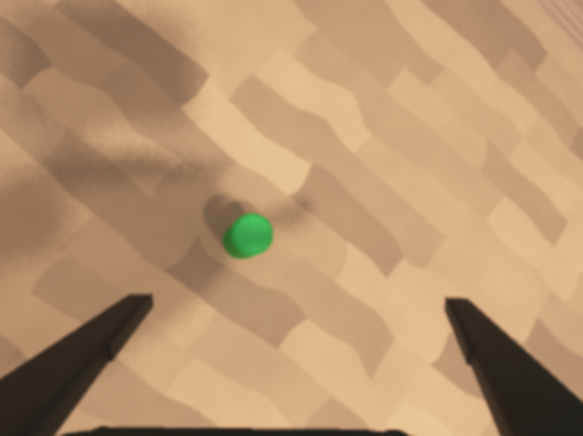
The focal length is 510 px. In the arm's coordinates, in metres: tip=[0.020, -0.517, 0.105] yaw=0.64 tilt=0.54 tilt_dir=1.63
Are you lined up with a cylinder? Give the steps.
Cylinder: pixel (247, 236)
Spot straight below the gripper: (230, 294)
Error right in the image ≈ 0.001 m
Error up in the image ≈ 0.029 m
Image right, in the arm's axes = (cos(yaw), sin(yaw)) = (cos(0.64), sin(0.64)) = (0.802, 0.597)
Image up, in the arm's axes = (-sin(yaw), cos(yaw)) = (-0.597, 0.802)
Move = error right × image right + error up × image up = 0.001 × (0.802, 0.597) + 0.029 × (-0.597, 0.802) = (-0.017, 0.024) m
New position = tip + move = (0.020, -0.517) + (-0.017, 0.024) = (0.003, -0.493) m
Length of the move = √((-0.017)² + 0.024²) = 0.029 m
Lined up (within 0.02 m)? 0.029 ≥ 0.02, so no
